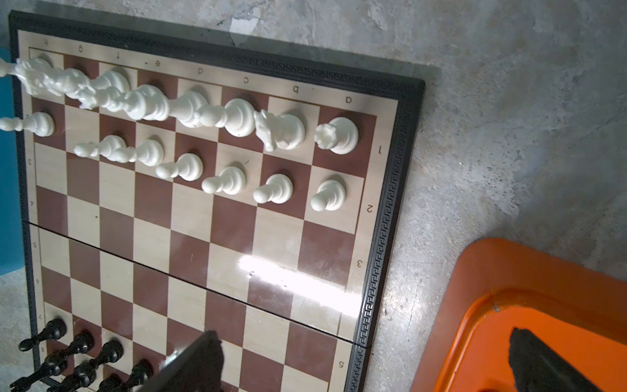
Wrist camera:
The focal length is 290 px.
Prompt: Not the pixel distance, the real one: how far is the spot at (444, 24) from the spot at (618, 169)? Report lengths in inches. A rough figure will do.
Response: I get 4 inches.

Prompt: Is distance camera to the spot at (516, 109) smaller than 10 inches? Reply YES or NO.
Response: YES.

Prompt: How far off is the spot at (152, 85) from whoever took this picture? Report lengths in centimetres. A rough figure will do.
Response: Approximately 20 centimetres.

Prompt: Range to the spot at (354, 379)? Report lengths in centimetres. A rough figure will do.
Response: It's about 18 centimetres away.

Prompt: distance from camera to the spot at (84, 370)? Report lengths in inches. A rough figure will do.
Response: That's 10 inches.

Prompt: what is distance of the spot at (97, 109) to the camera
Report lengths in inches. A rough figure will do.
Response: The depth is 9 inches.

